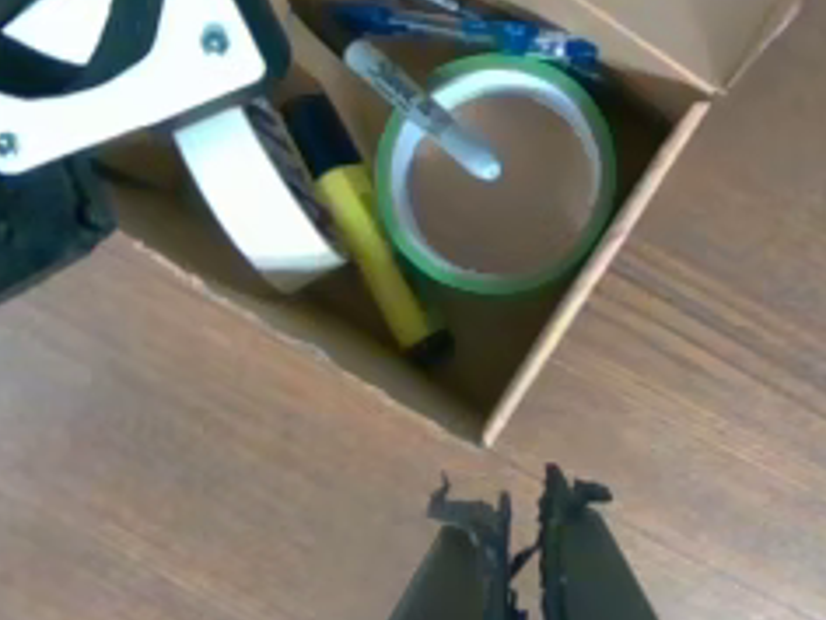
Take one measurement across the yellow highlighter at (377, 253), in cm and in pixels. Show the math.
Physical size: about 11.9 cm
Opposite edges: (300, 99), (433, 365)
Size in the image = sqrt((433 - 300)^2 + (365 - 99)^2) = 297 px
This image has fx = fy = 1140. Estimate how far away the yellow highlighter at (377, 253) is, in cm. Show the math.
Depth = focal length * physical size / size in the image = 1140 * 11.9 / 297 = 45.7 cm
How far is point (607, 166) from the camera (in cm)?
44.6
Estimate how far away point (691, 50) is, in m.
0.388
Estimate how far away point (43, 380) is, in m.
0.463
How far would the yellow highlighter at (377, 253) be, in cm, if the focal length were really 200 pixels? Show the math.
Depth = focal length * physical size / size in the image = 200 * 11.9 / 297 = 8.0 cm
